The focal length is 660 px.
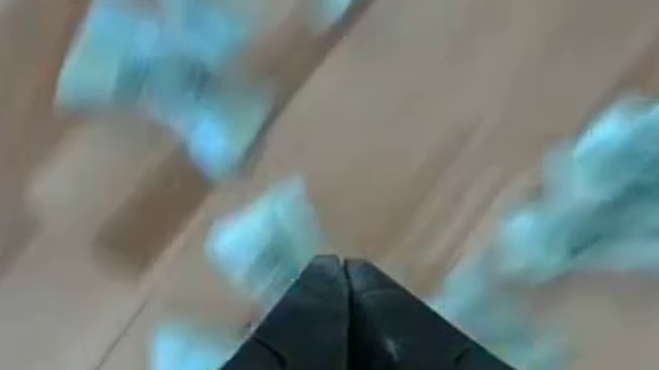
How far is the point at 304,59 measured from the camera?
214mm

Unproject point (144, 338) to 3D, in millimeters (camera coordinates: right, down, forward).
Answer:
(-58, 48, 202)

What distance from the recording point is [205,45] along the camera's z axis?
20.2cm

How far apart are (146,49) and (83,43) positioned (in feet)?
0.061

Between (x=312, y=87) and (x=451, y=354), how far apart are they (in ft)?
0.496

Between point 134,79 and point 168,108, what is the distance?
0.044 feet

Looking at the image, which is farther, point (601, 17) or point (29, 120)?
point (601, 17)

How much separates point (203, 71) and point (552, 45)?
0.420ft

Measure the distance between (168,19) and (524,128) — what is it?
130 millimetres

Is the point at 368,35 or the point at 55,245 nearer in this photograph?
the point at 55,245

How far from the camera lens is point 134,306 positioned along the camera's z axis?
201 millimetres

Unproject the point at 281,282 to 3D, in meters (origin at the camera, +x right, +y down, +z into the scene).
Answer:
(-0.016, 0.031, 0.212)

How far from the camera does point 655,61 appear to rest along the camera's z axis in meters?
0.256

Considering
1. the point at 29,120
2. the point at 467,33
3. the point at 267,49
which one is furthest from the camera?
the point at 467,33

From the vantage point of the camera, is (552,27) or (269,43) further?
(552,27)

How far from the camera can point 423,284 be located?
0.231 metres

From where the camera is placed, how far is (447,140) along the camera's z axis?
231 mm

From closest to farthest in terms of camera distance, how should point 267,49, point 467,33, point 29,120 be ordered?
point 29,120, point 267,49, point 467,33

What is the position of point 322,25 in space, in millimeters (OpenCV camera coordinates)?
(-3, -52, 215)

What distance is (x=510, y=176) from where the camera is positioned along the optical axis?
0.784 feet

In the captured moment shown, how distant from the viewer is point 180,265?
0.205 m

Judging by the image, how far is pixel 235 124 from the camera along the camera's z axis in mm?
204

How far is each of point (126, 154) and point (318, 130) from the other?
62 millimetres
